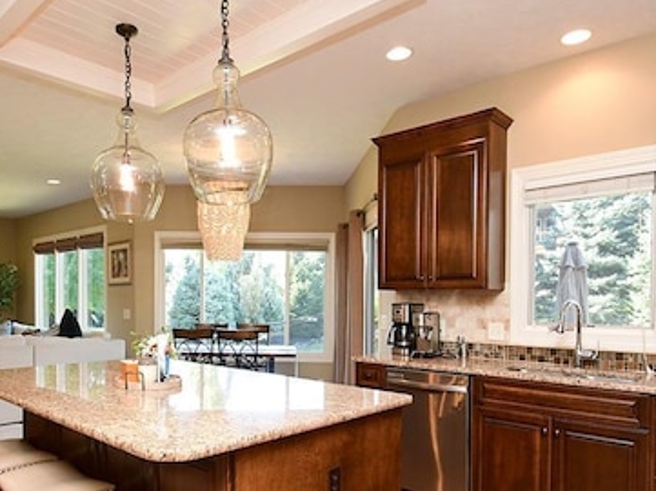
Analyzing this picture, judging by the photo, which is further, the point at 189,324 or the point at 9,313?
the point at 9,313

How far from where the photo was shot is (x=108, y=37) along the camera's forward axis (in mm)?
3056

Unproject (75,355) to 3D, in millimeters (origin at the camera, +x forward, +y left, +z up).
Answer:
(5345, 2667, -1158)

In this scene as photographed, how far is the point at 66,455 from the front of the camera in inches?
94.0

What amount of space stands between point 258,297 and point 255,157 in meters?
5.00

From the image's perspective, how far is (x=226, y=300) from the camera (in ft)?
23.4

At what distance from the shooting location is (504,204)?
12.2 feet

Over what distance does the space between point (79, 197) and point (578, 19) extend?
661 centimetres

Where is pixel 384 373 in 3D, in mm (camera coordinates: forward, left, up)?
(3522, -352, -845)

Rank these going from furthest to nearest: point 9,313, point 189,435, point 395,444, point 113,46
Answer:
point 9,313, point 113,46, point 395,444, point 189,435

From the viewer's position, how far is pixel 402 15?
2917 millimetres

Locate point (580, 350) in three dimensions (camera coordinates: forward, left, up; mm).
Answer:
(3291, -1446, -625)

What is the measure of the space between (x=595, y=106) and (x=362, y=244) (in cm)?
288

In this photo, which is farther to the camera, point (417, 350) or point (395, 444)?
point (417, 350)

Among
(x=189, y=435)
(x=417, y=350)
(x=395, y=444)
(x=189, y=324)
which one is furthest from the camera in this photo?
(x=189, y=324)

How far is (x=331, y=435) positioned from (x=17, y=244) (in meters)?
9.20

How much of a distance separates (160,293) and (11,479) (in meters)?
5.02

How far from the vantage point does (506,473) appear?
3.04 metres

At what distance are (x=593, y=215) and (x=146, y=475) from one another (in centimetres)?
297

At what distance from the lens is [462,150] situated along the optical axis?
12.0 feet

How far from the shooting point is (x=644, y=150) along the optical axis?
3275 mm

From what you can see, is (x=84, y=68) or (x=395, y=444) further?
(x=84, y=68)

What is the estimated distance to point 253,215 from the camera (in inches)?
274
